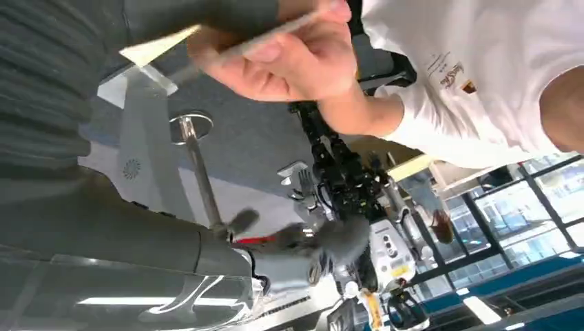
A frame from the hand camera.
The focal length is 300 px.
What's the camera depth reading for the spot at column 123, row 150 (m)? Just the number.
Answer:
1.3
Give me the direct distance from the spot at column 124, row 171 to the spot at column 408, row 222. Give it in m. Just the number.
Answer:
1.7
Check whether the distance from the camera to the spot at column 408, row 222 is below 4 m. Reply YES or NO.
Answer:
YES
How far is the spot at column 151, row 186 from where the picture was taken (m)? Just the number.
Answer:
1.3
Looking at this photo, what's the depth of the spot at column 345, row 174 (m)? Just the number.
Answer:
2.0
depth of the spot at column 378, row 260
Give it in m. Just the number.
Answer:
1.7
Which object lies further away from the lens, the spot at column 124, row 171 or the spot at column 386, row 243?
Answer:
spot at column 386, row 243
